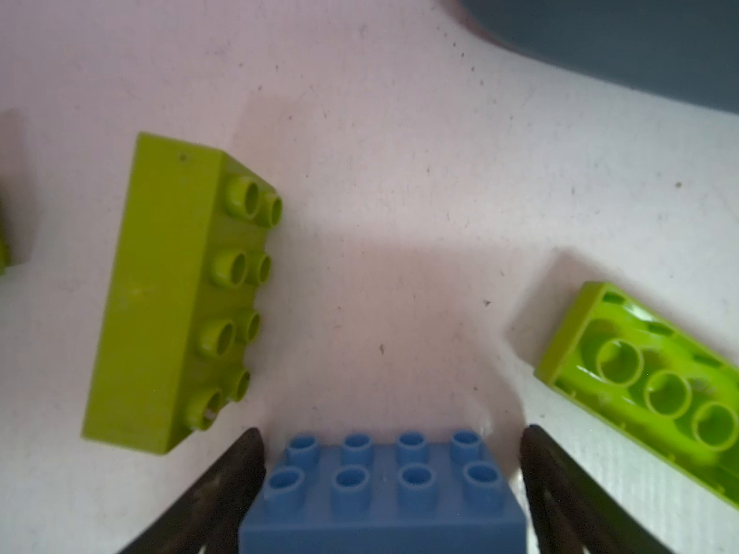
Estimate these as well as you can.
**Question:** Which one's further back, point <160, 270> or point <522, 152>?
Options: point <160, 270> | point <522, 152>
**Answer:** point <522, 152>

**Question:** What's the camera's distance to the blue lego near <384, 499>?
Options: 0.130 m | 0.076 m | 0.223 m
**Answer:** 0.076 m

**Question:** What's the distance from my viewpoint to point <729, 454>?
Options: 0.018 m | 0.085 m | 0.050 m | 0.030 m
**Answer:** 0.085 m

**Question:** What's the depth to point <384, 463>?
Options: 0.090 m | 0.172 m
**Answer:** 0.090 m

